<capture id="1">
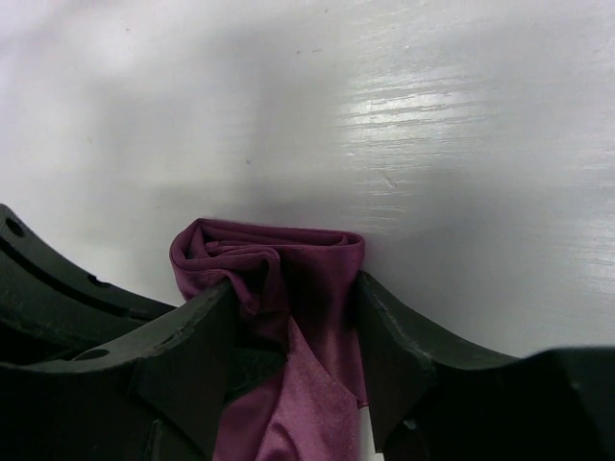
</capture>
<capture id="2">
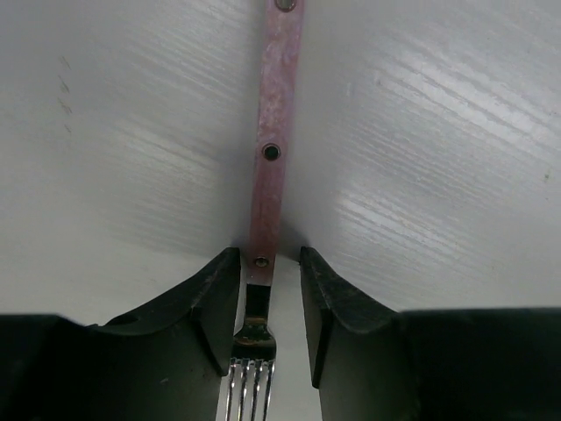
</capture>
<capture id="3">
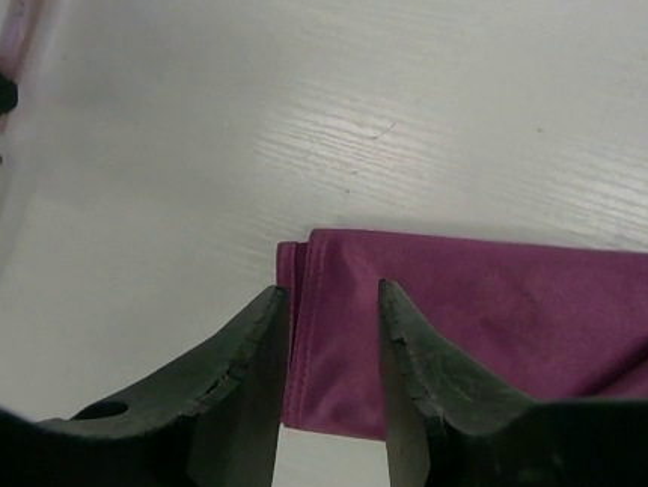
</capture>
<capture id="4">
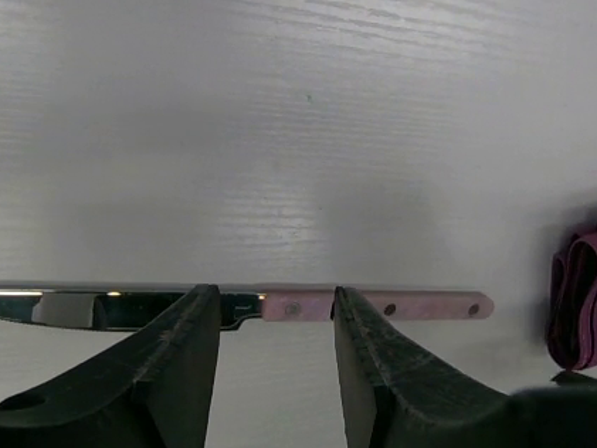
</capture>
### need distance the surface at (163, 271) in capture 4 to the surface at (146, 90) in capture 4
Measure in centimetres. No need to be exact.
7 cm

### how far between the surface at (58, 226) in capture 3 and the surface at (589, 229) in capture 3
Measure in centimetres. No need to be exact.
24 cm

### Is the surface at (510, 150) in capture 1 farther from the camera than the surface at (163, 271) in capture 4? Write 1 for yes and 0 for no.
0

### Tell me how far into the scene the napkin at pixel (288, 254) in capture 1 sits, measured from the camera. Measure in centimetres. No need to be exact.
15 cm

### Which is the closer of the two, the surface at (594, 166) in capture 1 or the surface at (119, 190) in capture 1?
The surface at (594, 166) in capture 1

